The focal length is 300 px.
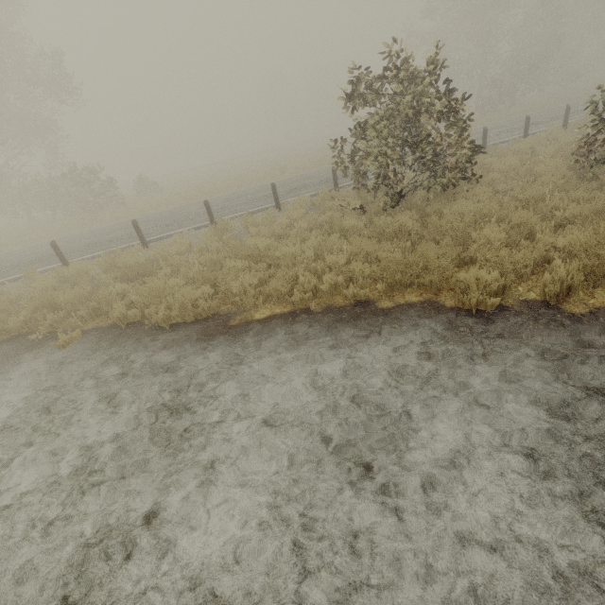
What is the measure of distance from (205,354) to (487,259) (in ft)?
15.9

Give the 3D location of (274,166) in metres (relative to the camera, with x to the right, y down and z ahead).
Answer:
(-2.43, -11.83, 26.38)

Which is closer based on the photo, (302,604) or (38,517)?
(302,604)

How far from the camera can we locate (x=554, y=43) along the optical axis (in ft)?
92.4

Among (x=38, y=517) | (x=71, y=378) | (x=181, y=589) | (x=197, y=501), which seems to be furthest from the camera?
(x=71, y=378)

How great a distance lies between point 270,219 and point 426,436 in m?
8.20

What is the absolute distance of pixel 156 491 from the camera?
3.17 m

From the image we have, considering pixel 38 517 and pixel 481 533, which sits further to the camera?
pixel 38 517

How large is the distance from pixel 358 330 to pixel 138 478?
337cm

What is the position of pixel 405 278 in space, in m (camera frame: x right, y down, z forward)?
(1.76, -0.41, 5.18)

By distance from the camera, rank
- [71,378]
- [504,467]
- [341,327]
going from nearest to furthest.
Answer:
[504,467] < [341,327] < [71,378]

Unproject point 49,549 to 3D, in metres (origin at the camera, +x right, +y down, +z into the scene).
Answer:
(-2.42, 2.36, 2.89)

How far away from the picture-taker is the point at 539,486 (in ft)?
8.30

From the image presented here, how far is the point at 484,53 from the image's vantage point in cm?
2842

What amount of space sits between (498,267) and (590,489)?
3258mm

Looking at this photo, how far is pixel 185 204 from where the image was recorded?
17391mm

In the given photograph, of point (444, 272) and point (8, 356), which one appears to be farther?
point (8, 356)

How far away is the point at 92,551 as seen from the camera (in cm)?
280

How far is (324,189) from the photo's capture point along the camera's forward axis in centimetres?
1036

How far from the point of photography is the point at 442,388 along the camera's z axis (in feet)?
11.6

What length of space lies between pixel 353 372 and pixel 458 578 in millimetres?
2158

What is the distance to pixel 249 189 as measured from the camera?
17234 millimetres

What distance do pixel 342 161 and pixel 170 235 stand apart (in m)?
7.10
